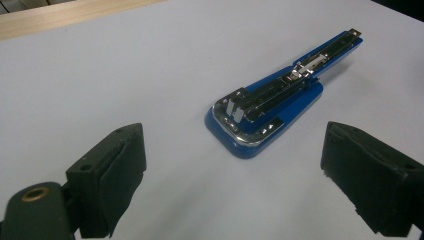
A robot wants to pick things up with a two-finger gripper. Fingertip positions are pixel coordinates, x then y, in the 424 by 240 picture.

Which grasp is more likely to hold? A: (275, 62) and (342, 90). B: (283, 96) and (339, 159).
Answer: A

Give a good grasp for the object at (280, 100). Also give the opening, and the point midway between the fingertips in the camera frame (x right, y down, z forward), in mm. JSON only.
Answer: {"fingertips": [[277, 72], [323, 107]], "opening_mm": 62, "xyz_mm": [92, -33, 230]}

